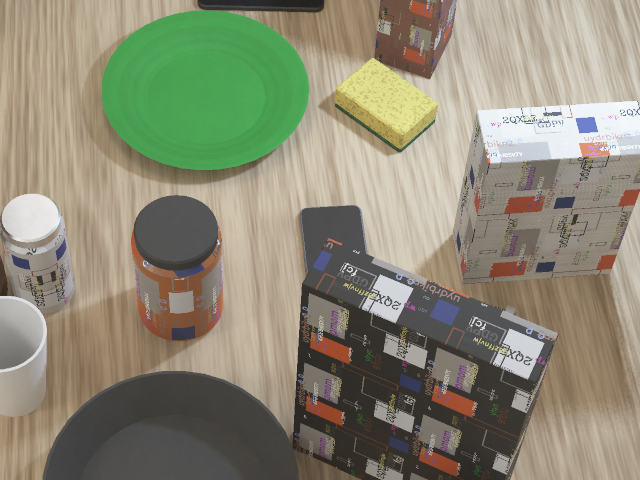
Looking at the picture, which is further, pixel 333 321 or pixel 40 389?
pixel 40 389

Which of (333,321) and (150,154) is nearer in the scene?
(333,321)

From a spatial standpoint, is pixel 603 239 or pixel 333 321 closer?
pixel 333 321

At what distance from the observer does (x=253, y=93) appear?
1755 mm

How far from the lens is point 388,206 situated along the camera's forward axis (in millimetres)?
1678

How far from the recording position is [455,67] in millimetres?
1795

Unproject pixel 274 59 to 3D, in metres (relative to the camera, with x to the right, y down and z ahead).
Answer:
(-0.053, -0.209, 1.773)

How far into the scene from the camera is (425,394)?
1308 millimetres

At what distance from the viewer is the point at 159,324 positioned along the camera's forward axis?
154.4 centimetres

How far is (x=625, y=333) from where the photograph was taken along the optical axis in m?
1.598

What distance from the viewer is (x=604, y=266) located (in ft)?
5.331

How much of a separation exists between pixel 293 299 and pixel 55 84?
0.395 meters

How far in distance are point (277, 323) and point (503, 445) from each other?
1.150ft

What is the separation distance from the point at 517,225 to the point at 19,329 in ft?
1.656

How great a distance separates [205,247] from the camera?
4.797ft

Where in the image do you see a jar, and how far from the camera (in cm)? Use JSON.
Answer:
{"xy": [178, 267], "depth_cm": 145.7}

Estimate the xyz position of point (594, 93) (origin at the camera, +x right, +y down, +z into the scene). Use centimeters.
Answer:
(31.9, -17.0, 178.1)

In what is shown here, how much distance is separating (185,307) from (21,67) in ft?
1.396
